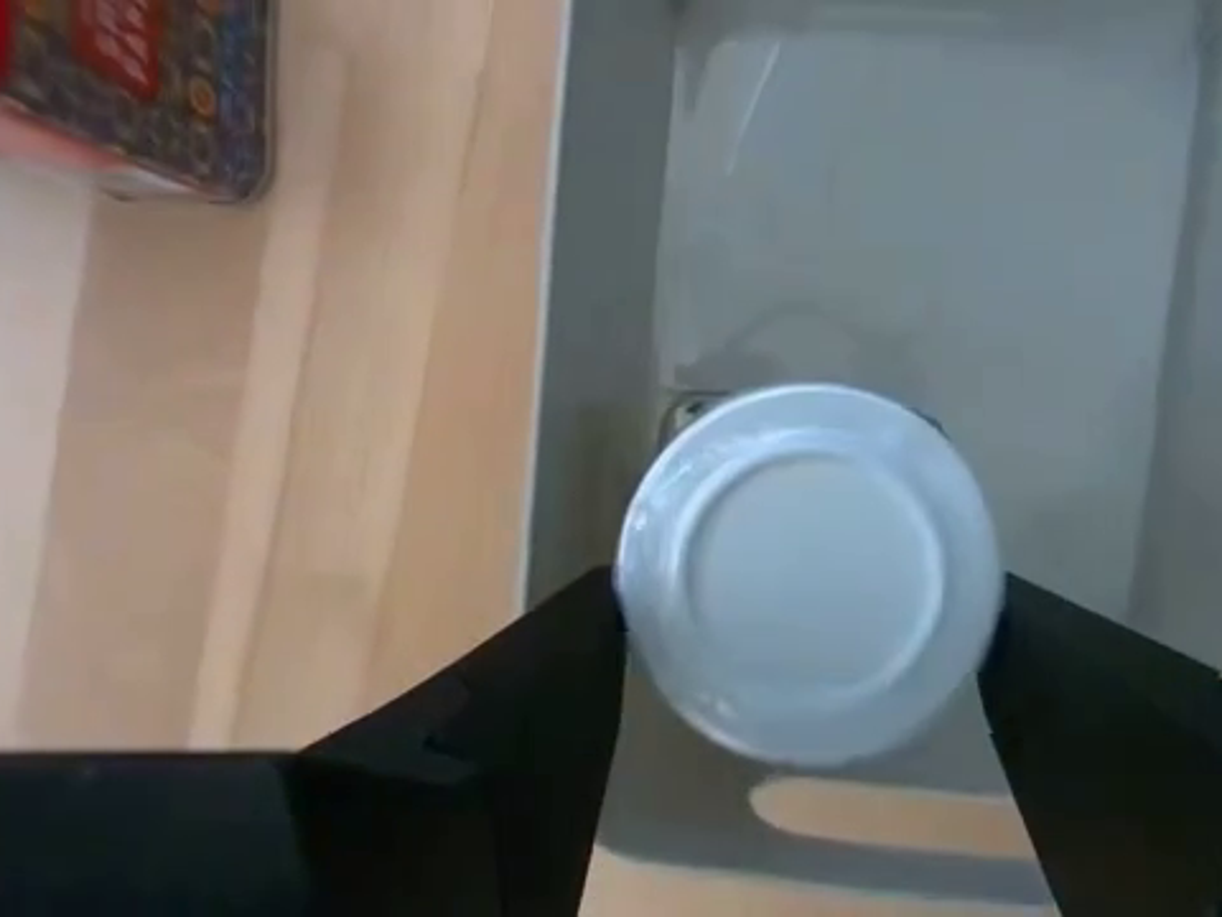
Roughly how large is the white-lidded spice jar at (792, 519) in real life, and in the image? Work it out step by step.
Actual span ≈ 4.5 cm
Opposite edges: (753, 390), (865, 758)
Span in pixels = √((865 - 753)² + (758 - 390)²) = 385 px
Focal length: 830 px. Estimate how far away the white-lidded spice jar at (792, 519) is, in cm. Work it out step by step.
Distance from the camera = focal length × actual span / span in pixels = 830 × 4.5 / 385 = 9.7 cm
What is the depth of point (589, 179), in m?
0.134
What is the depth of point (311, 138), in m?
0.205
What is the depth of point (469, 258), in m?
0.206
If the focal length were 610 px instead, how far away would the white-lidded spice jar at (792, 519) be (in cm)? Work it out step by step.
Distance from the camera = focal length × actual span / span in pixels = 610 × 4.5 / 385 = 7.1 cm
